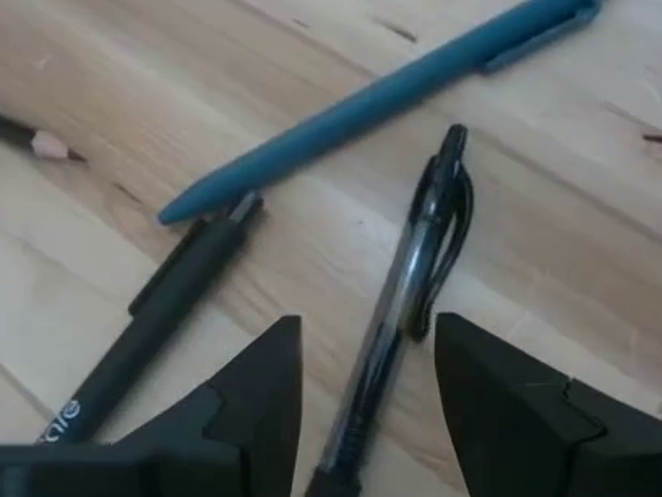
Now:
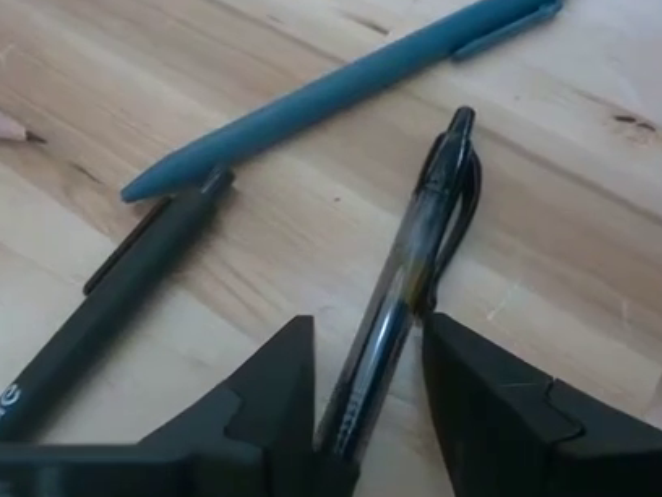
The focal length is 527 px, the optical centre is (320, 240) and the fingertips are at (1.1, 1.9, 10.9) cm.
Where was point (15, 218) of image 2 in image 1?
[63, 236]
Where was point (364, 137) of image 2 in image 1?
[390, 157]
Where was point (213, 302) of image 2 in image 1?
[244, 322]
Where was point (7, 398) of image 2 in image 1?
[69, 412]
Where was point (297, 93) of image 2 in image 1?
[325, 113]
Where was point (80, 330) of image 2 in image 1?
[127, 351]
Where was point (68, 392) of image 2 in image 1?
[119, 403]
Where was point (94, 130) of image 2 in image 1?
[133, 148]
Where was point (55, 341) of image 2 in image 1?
[107, 361]
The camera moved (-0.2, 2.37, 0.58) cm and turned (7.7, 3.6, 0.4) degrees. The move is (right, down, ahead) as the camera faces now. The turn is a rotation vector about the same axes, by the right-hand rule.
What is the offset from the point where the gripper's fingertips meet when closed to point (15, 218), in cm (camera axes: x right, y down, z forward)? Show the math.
Match in image 1: (63, 236)
Lens distortion: small
With the camera's turn undone = (63, 236) rotated by (-7.7, -3.6, -0.4) degrees = (18, 310)
Parallax in y = 310 - 218 = 92 px
Pixels from centre = 310 - 240 = 70 px
Depth = (focal length * move down - pixels from centre * move ahead) / parallax = (527 * 2.37 - 70 * 0.58) / 92 = (1248.99 - 40.6) / 92 = 1208.39 / 92 = 13.1 cm
Right of the camera = (x - centre x) * depth / focal length = (15 - 320) * 13.1 / 527 = -7.6 cm
Down from the camera = (y - centre y) * depth / focal length = (218 - 240) * 13.1 / 527 = -0.5 cm
From the fingertips = (right, down, depth) - fingertips = (-7.6, -0.5, 13.1) - (1.1, 1.9, 10.9) = (-8.7, -2.4, 2.2) cm
Between the fingers? no
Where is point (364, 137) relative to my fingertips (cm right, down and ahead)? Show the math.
Match in image 1: (390, 157)
Lens distortion: small
With the camera's turn undone = (390, 157) rotated by (-7.7, -3.6, -0.4) degrees = (356, 228)
Parallax in y = 228 - 137 = 91 px
Pixels from centre = 228 - 240 = -12 px
Depth = (focal length * move down - pixels from centre * move ahead) / parallax = (527 * 2.37 - (-12) * 0.58) / 91 = (1248.99 - (-6.96)) / 91 = 1255.95 / 91 = 13.8 cm
Right of the camera = (x - centre x) * depth / focal length = (364 - 320) * 13.8 / 527 = 1.2 cm
Down from the camera = (y - centre y) * depth / focal length = (137 - 240) * 13.8 / 527 = -2.7 cm
From the fingertips = (right, down, depth) - fingertips = (1.2, -2.7, 13.8) - (1.1, 1.9, 10.9) = (0.1, -4.6, 2.9) cm
Between the fingers? no
